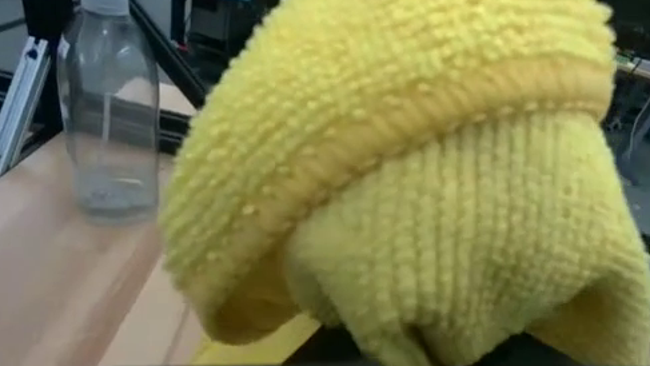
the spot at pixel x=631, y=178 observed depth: 3144 mm
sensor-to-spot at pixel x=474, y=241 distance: 62 mm
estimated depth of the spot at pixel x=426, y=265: 61 mm
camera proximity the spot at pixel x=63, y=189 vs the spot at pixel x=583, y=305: the spot at pixel x=583, y=305
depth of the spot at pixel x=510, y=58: 62 mm
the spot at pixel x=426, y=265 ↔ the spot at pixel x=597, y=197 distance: 30 mm
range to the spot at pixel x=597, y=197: 64 mm
